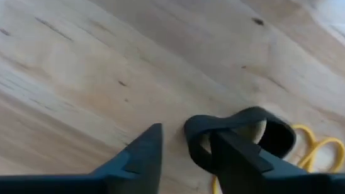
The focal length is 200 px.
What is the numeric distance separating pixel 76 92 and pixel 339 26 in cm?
15.3

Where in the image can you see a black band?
(251,116)

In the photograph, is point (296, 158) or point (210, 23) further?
point (296, 158)

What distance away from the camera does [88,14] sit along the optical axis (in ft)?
0.315

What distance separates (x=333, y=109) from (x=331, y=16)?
0.056 m

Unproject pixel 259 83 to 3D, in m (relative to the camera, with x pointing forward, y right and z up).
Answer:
(0.117, 0.050, 0.008)

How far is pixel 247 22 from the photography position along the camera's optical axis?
11.1cm

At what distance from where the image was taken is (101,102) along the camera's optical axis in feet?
0.336

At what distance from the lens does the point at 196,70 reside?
0.358ft

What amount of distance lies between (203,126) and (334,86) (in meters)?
0.090

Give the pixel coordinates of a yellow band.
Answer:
(317, 152)

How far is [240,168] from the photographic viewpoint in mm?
70

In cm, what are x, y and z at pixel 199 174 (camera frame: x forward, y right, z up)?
(11.7, 1.5, -4.4)

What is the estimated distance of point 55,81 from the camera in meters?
0.097

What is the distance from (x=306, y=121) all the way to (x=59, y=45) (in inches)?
5.69

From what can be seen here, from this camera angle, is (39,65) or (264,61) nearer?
(39,65)

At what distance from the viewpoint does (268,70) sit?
0.117 meters

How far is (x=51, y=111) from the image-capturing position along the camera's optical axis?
0.323ft

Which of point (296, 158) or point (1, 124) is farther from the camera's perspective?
point (296, 158)
